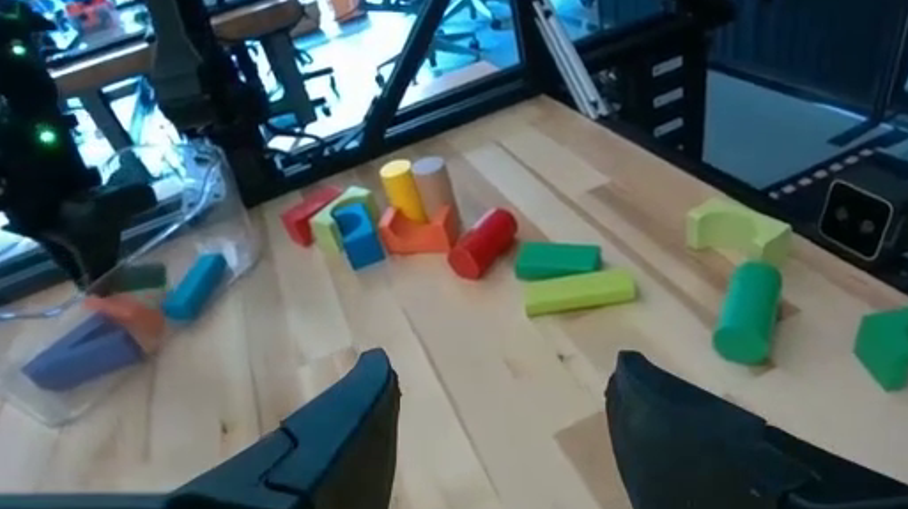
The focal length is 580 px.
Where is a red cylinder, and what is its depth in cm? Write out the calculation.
Location: (487, 241)
Opposite edges: (455, 272), (511, 216)
Apparent size = √((511 − 455)² + (272 − 216)²) = 79 px
Real size ≈ 6.6 cm
Depth = focal length × real size ÷ apparent size = 580 × 6.6 ÷ 79 = 48.5 cm
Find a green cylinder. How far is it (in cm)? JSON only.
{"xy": [747, 319], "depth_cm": 32.4}
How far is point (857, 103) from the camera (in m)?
2.025
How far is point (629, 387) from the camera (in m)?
0.093
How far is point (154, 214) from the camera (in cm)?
64.7
